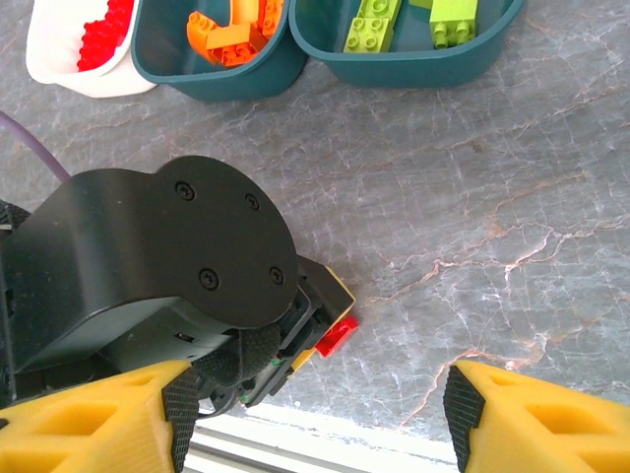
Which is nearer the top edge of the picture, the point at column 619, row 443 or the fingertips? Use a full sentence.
The fingertips are closer to the top edge than the point at column 619, row 443.
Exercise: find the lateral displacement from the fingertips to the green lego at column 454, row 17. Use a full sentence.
To line the gripper up with the green lego at column 454, row 17, it needs to move 97 mm right.
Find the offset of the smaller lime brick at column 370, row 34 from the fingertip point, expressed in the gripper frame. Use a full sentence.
The gripper-frame move from the fingertips to the smaller lime brick at column 370, row 34 is 41 mm right, 81 mm up and 280 mm forward.
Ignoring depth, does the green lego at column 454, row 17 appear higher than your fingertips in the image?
Yes.
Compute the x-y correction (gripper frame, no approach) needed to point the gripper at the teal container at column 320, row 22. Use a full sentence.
The alignment correction needed for the teal container at column 320, row 22 in the gripper's own frame is 1 mm right and 91 mm up.
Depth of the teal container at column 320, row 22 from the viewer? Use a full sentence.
Relative to the camera, the teal container at column 320, row 22 sits at a depth of 312 mm.
